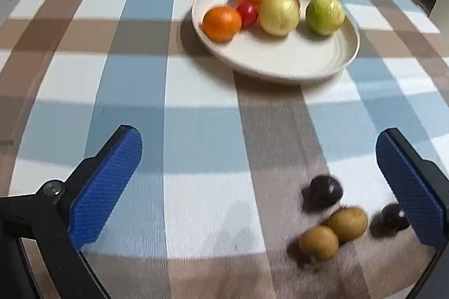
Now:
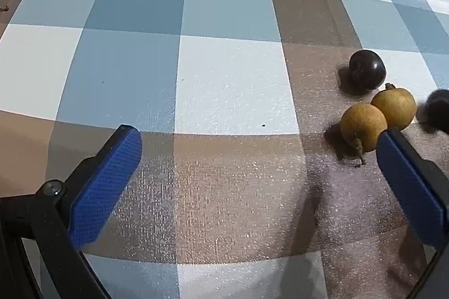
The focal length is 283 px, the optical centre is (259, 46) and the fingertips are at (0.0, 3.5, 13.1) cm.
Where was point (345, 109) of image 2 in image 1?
[303, 230]
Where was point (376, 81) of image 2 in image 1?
[333, 200]
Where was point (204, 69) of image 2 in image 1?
[186, 204]
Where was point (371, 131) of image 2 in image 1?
[321, 250]
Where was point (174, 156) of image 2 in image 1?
[169, 276]
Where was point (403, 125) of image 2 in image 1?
[355, 238]
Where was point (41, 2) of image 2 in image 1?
[42, 140]
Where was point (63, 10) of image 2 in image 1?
[62, 150]
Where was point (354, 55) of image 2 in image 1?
[314, 180]
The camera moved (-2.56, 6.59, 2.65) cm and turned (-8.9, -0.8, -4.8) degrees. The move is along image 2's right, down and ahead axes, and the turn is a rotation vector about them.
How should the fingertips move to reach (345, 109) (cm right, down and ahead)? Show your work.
In image 1: (303, 230)
Lens distortion: too large to triangulate
Estimated depth ≈ 16.4 cm
Right of the camera ≈ 5.3 cm
Down from the camera ≈ 3.9 cm
From the fingertips = (right, down, depth) - fingertips = (5.3, 3.9, 16.4) - (0.0, 3.5, 13.1) = (5.3, 0.4, 3.3) cm
Between the fingers? no
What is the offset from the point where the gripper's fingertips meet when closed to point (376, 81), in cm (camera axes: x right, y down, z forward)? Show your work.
In image 1: (333, 200)
Lens distortion: too large to triangulate
Estimated depth ≈ 16.5 cm
Right of the camera ≈ 7.3 cm
Down from the camera ≈ 2.2 cm
From the fingertips = (right, down, depth) - fingertips = (7.3, 2.2, 16.5) - (0.0, 3.5, 13.1) = (7.3, -1.3, 3.4) cm
Between the fingers? no
